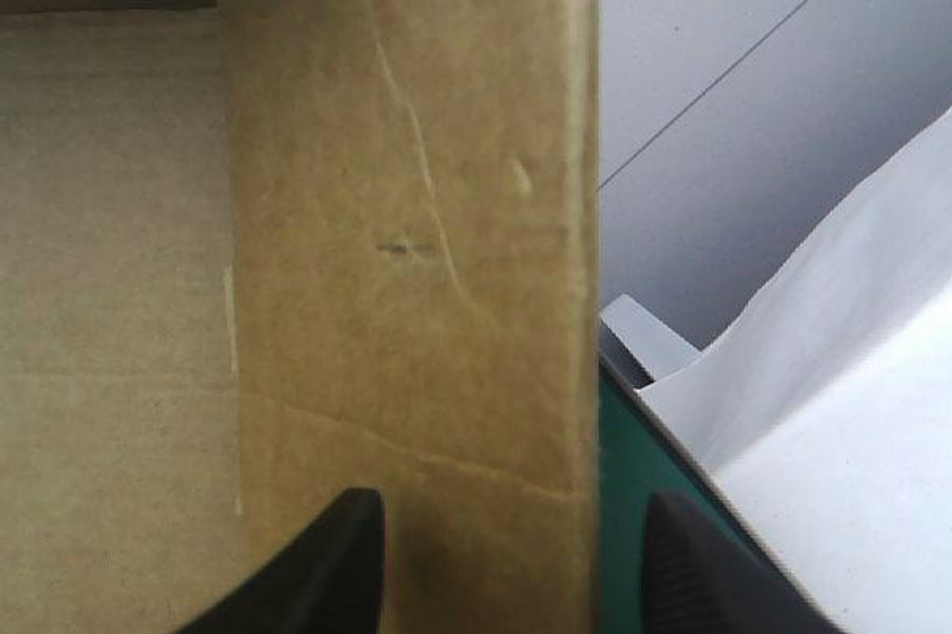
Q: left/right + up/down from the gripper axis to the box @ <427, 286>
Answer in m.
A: 0.013 m to the left / 0.038 m up
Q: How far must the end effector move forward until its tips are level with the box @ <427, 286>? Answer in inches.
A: 0.6 in
